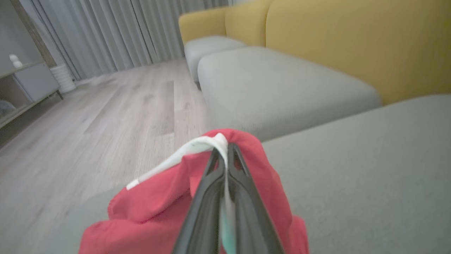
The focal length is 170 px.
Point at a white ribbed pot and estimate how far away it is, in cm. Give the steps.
Location: (60, 71)
Edges: (57, 66), (68, 91)
Span in the image = √((68 - 57)² + (91 - 66)²) = 27 px
Physical span ≈ 34.4 cm
Depth = focal length × physical span / span in the image = 170 × 34.4 / 27 = 216.6 cm
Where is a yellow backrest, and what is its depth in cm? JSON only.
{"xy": [379, 40], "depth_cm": 59.1}
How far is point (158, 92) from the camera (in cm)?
182.6
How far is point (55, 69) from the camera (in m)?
2.168
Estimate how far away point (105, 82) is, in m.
2.551
